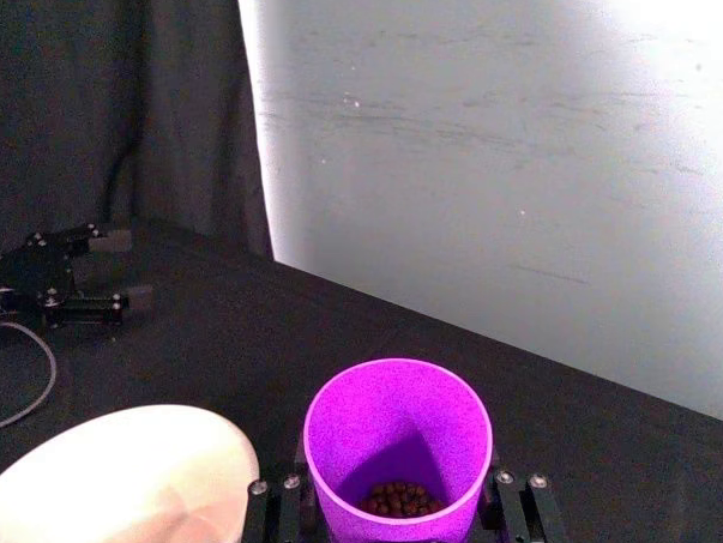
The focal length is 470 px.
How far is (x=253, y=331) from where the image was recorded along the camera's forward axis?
50.5cm

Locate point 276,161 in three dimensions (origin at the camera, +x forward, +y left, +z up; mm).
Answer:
(1025, 185, 240)

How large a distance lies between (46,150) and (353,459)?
2.671 ft

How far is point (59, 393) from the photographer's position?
1.385 ft

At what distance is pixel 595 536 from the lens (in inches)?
11.52

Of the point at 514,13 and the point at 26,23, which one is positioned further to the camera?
the point at 26,23

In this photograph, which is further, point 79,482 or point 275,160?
point 275,160

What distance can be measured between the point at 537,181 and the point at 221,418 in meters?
0.584

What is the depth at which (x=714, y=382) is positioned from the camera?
647 mm

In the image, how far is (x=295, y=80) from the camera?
91.6 centimetres

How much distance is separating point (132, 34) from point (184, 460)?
2.482ft

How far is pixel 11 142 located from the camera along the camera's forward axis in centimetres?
71.8

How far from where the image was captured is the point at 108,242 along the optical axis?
16.36 inches

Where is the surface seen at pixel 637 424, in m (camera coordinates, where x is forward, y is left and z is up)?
(0.371, -0.219, -0.122)

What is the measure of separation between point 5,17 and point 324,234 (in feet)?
2.033

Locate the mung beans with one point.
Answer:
[395,499]

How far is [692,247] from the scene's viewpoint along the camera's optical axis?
60.4 cm

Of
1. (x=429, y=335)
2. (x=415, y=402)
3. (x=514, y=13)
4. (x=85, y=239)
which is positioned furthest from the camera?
(x=514, y=13)
